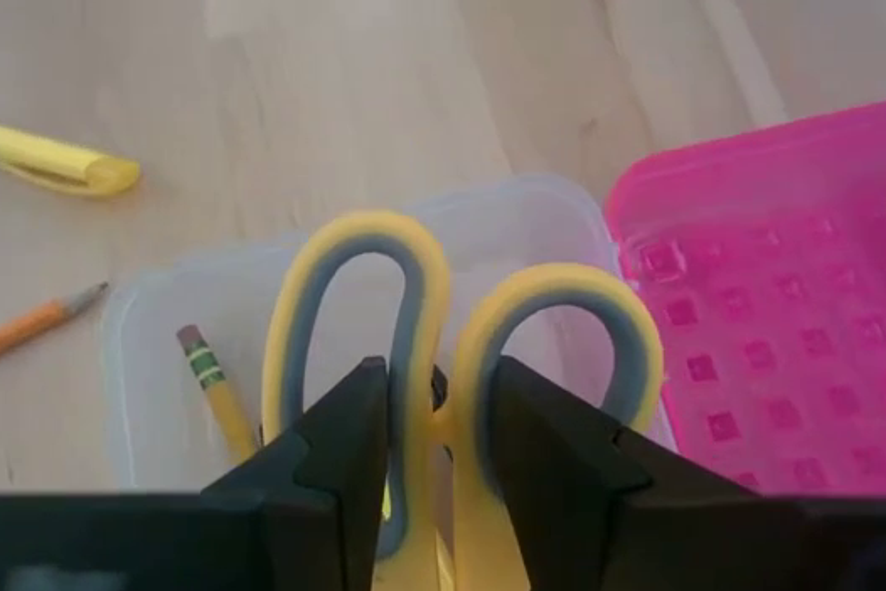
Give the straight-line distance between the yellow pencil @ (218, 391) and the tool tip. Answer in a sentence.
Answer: The yellow pencil @ (218, 391) is located 0.081 meters from the end effector's fingertips.
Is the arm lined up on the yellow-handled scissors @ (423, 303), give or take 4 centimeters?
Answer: yes
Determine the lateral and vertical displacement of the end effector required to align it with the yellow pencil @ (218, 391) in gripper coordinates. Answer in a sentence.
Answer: To line the gripper up with the yellow pencil @ (218, 391) in its own frame, it should move 0.061 meters left and 0.026 meters down.
